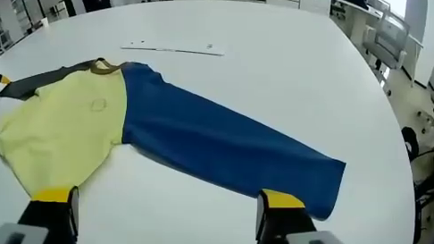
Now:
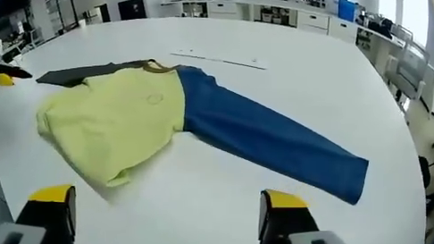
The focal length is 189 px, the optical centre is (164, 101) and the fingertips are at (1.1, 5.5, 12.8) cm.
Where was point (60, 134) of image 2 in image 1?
[11, 158]
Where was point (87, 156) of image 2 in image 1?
[35, 181]
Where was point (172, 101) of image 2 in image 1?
[114, 107]
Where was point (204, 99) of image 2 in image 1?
[147, 102]
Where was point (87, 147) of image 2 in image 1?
[35, 169]
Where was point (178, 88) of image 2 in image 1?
[121, 90]
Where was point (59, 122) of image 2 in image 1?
[10, 145]
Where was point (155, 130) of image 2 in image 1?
[97, 143]
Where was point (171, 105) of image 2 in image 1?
[113, 112]
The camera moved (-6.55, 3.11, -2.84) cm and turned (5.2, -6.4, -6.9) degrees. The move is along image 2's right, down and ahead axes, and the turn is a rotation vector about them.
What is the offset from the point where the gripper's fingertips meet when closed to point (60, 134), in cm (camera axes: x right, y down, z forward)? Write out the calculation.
Match in image 1: (11, 158)
Lens distortion: too large to triangulate
Depth by eye ≈ 28.0 cm
Right of the camera ≈ -17.6 cm
Down from the camera ≈ 5.5 cm
From the fingertips = (right, down, depth) - fingertips = (-17.6, 5.5, 28.0) - (1.1, 5.5, 12.8) = (-18.7, 0.0, 15.2) cm
Would the fingertips close on that exact spot? no
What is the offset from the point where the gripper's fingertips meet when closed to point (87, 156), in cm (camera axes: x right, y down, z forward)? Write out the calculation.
Match in image 1: (35, 181)
Lens distortion: too large to triangulate
Depth by eye ≈ 25.3 cm
Right of the camera ≈ -11.2 cm
Down from the camera ≈ 8.1 cm
From the fingertips = (right, down, depth) - fingertips = (-11.2, 8.1, 25.3) - (1.1, 5.5, 12.8) = (-12.3, 2.6, 12.5) cm
Would the fingertips close on that exact spot? no
